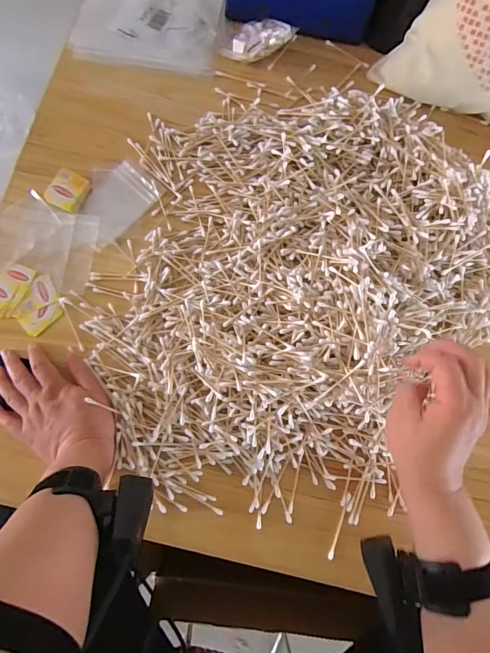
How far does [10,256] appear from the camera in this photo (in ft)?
1.60

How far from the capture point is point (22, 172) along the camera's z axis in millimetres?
508

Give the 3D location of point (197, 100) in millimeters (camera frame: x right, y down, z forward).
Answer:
(-67, -317, 534)

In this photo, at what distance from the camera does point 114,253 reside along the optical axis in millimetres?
487

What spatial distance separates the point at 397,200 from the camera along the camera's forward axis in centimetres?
49.2

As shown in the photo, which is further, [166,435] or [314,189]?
[314,189]

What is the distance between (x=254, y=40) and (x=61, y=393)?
0.51 metres

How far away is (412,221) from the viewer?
0.48m

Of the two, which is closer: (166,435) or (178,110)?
(166,435)

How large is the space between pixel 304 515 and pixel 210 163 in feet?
1.50

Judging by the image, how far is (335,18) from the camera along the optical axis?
1.706 feet

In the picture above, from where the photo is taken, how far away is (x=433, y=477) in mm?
322

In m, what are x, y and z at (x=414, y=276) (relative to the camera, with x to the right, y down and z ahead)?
(0.212, -0.062, 0.475)

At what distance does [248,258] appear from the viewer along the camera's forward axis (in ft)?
1.55

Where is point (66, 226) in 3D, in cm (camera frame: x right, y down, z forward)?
(-23.2, -13.0, 49.4)

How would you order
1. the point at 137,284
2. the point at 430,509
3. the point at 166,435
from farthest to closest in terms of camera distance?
the point at 137,284 > the point at 166,435 > the point at 430,509

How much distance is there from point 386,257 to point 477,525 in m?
0.30

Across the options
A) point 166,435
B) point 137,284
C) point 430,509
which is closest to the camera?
point 430,509

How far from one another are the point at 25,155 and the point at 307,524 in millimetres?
591

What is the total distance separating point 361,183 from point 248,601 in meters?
0.61

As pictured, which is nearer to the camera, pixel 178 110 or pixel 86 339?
pixel 86 339

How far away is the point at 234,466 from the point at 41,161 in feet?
1.54

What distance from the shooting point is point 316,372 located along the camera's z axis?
0.40 meters
